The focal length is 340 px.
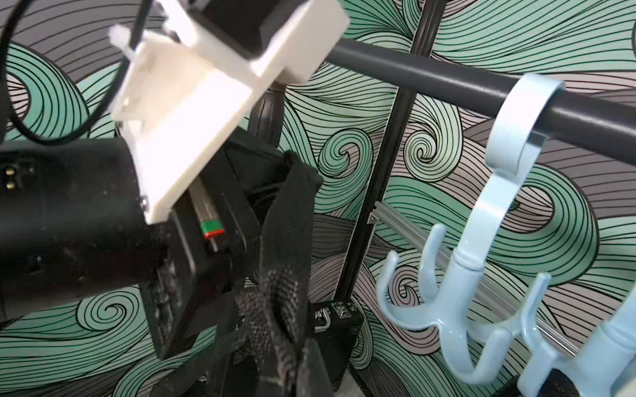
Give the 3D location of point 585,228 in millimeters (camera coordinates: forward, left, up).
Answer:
(546, -386, -38)

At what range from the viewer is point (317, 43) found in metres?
0.10

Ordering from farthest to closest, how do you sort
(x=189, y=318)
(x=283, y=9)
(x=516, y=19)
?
(x=516, y=19), (x=189, y=318), (x=283, y=9)

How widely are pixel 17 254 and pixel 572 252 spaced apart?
660 mm

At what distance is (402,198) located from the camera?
2.572 ft

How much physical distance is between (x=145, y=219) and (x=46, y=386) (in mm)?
683

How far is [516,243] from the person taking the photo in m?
0.62

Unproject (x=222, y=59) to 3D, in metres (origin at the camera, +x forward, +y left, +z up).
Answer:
(0.090, 0.027, 0.036)

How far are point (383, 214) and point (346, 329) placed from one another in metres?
0.26

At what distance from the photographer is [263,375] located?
0.08 meters

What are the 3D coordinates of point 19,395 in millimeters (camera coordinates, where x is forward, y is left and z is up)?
(562, 502, -307)

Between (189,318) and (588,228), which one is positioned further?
(588,228)

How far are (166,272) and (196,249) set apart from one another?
0.076ft

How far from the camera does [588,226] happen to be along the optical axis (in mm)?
543

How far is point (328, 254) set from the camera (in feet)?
2.94

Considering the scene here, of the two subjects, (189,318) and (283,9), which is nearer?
(283,9)

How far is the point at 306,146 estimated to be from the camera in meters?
0.71

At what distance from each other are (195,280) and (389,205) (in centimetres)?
72.5

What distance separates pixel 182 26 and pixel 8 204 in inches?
2.91

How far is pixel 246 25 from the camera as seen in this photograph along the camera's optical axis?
8.9cm

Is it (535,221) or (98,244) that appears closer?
(98,244)

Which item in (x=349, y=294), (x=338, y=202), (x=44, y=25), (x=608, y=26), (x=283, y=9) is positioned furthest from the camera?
(x=349, y=294)

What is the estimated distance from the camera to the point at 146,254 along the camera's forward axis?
124mm
